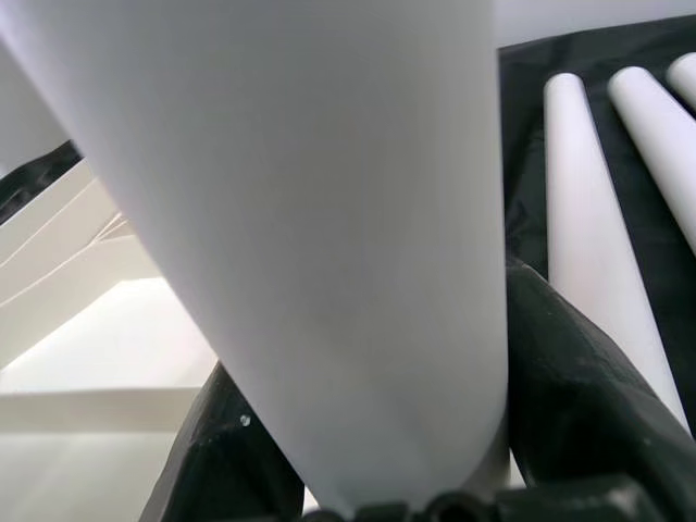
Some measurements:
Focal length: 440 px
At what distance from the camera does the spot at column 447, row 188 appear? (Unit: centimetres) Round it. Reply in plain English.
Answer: The camera sees the spot at column 447, row 188 at a depth of 5 cm.
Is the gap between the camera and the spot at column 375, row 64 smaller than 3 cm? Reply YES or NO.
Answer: NO
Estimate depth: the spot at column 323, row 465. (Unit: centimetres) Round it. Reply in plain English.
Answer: The spot at column 323, row 465 appears at a camera distance of 6 cm.
